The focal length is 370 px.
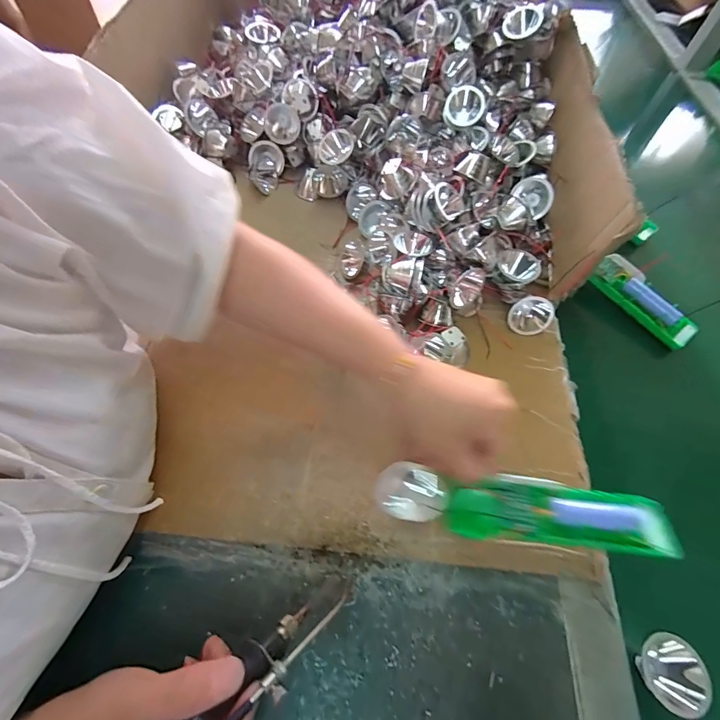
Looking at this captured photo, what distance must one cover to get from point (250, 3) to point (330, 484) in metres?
0.67

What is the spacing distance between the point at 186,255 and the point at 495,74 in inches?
17.77

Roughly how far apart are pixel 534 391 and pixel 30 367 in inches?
15.23

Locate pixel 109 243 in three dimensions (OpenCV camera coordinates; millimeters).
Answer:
(-149, -69, 223)

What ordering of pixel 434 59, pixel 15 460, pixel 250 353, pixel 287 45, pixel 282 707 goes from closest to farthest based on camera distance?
1. pixel 15 460
2. pixel 282 707
3. pixel 250 353
4. pixel 434 59
5. pixel 287 45

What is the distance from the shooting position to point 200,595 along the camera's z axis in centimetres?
28.1

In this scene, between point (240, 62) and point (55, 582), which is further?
point (240, 62)

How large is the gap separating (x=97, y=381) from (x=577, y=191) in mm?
473

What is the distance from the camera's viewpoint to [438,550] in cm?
29.8

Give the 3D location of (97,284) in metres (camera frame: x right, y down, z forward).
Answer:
(-0.163, -0.047, 0.232)

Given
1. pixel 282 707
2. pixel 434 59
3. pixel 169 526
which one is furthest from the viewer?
pixel 434 59

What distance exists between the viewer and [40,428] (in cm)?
20.5

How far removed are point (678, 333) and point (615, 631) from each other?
0.985ft

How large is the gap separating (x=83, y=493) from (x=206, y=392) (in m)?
0.13

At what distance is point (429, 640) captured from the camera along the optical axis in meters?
0.27

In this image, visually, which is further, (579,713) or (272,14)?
(272,14)

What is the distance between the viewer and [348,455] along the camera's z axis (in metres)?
0.33

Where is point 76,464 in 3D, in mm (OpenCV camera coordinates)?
(-166, 61, 220)

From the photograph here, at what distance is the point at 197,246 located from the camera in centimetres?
25.5

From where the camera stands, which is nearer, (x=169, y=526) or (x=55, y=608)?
(x=55, y=608)

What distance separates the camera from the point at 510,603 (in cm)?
28.3

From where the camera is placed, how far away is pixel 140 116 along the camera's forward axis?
0.22m

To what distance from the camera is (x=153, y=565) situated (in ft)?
0.94
